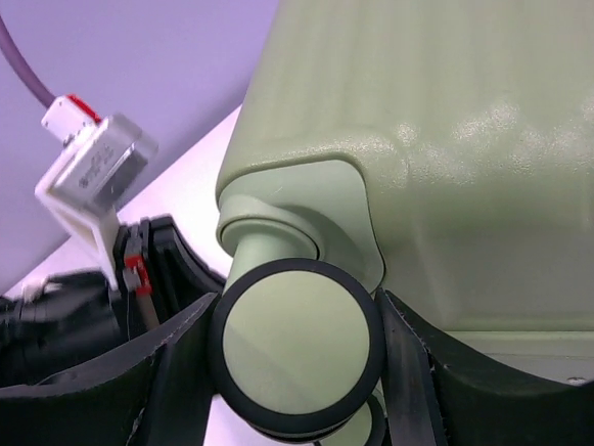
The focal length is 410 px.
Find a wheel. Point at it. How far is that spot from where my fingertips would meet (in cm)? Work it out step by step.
Where the fingertips would meet: at (299, 300), depth ≈ 14.9 cm
Wheel: at (297, 340), depth ≈ 12.1 cm
Forward = object depth − fingertip depth = 12.1 − 14.9 = -2.8 cm
Right of the fingertips ≈ 0.0 cm
Down from the fingertips ≈ 0.8 cm
Distance = √(forward² + right² + down²) = √((-2.8)² + 0.0² + 0.8²) = 2.9 cm
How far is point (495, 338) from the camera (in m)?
0.176
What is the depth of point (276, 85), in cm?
17.2
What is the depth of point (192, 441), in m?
0.107
